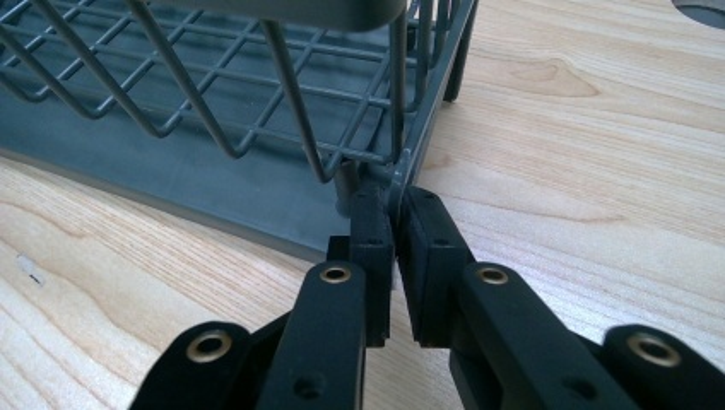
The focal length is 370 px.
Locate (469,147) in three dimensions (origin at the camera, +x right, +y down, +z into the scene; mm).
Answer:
(45, -24, 155)

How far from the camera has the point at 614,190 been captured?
140 millimetres

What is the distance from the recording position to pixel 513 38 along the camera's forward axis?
187 millimetres

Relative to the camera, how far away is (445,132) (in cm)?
16.1

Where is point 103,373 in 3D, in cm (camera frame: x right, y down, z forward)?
(-8.5, 5.6, 12.1)

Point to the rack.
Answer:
[257, 111]

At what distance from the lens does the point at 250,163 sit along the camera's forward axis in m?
0.134

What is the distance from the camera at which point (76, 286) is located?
0.454 ft

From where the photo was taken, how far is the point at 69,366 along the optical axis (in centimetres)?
12.3

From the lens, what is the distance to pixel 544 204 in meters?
0.139

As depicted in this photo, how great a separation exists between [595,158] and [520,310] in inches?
4.58

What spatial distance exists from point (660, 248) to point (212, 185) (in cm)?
15.7

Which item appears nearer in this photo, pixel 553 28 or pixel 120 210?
pixel 120 210

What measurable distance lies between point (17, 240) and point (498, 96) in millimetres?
214

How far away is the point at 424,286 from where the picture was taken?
2.93 inches

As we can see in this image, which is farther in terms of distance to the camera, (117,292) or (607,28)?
(607,28)

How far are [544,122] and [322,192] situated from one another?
0.337 feet

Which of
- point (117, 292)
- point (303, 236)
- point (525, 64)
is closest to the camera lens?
point (303, 236)
